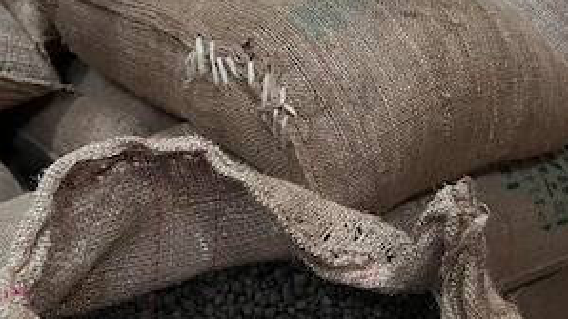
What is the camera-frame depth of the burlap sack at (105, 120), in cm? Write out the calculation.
Edges: (22, 160), (172, 116)
True size across the view ≈ 18.5 cm
Apparent size = √((172 - 22)² + (160 - 116)²) = 156 px
Focal length ≈ 1000 px
Depth = focal length · true size / apparent size = 1000 · 18.5 / 156 = 118.6 cm
